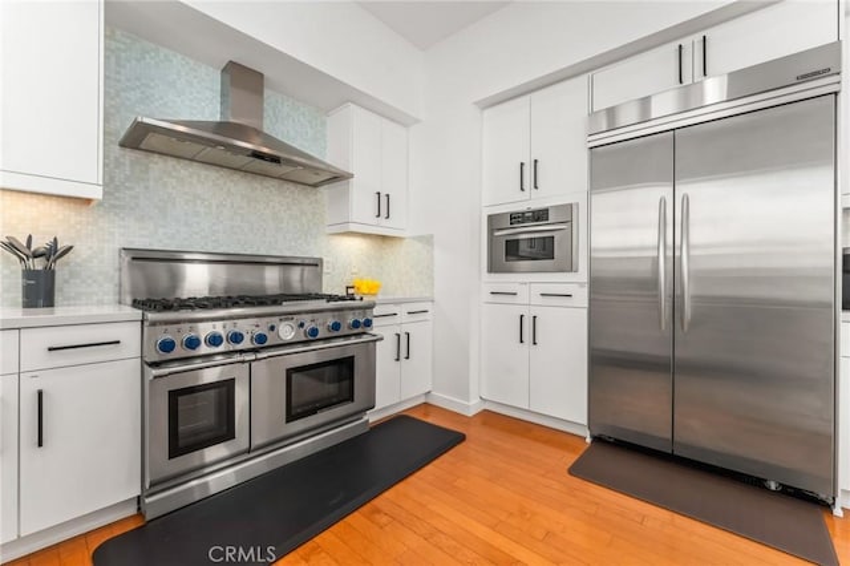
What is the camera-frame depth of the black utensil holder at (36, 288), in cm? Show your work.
Edges: (38, 269), (38, 308)
True size across the line of sight ~ 19.2 cm
Size in pixels = 308 - 269 = 39 px
Focal length ~ 370 px
Depth = focal length * true size / size in pixels = 370 * 19.2 / 39 = 182.2 cm
